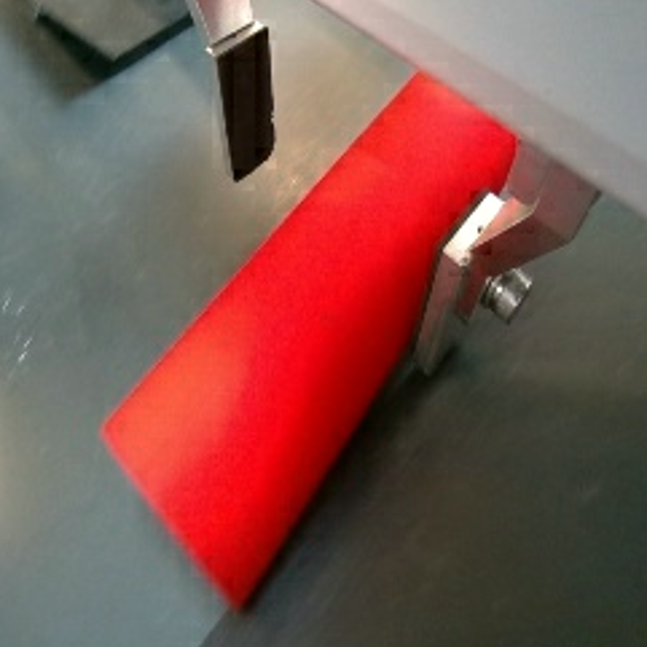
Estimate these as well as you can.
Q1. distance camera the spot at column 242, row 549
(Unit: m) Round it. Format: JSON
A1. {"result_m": 0.10}

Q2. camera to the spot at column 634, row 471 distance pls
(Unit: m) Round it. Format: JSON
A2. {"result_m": 0.07}

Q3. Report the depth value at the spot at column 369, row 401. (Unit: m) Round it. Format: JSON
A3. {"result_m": 0.12}

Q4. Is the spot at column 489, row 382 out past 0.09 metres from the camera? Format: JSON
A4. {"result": true}

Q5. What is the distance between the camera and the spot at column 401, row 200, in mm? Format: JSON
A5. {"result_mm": 124}

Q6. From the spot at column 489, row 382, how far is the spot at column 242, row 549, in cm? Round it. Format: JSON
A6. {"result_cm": 7}

